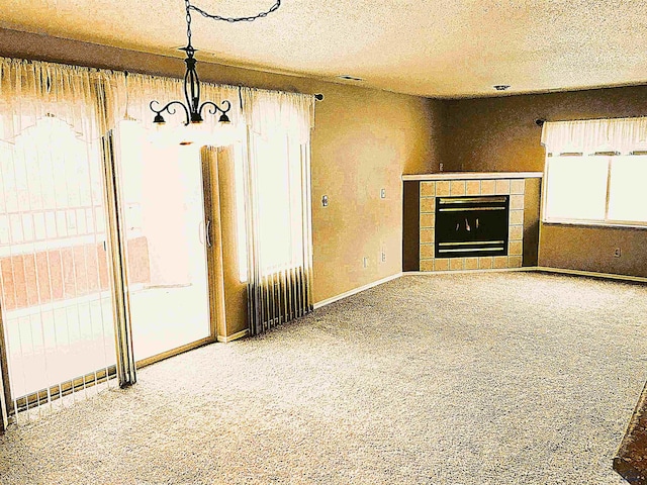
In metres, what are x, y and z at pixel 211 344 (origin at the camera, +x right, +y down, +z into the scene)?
(-0.98, 0.90, 4.66)

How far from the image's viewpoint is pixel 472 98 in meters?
7.49

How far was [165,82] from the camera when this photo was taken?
3.82 m

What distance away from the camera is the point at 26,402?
336 centimetres

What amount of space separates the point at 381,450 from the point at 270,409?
828mm

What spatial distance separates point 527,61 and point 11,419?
4553mm

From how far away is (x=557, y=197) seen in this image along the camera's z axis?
7.15 m

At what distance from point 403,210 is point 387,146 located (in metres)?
0.97

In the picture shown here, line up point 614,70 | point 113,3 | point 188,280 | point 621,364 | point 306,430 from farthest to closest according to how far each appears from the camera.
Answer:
point 188,280 > point 614,70 > point 621,364 > point 306,430 > point 113,3

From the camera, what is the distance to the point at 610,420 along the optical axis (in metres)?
3.18

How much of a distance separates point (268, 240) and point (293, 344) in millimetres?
1007

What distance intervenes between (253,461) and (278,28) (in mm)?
2445

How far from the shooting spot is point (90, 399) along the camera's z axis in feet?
11.8

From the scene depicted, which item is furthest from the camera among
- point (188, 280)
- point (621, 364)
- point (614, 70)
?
point (188, 280)

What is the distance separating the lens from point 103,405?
350cm

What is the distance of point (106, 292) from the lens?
3.65m

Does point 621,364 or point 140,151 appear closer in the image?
point 621,364

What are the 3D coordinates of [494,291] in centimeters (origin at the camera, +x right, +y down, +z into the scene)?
(201, 57, 620)

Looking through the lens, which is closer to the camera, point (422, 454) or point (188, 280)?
point (422, 454)

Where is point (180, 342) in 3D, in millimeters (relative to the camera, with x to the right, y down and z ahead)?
(-1228, 855, 4543)

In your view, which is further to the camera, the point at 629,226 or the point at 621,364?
the point at 629,226

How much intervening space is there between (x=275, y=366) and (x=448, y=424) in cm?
147

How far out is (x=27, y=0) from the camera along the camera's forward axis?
2479 millimetres
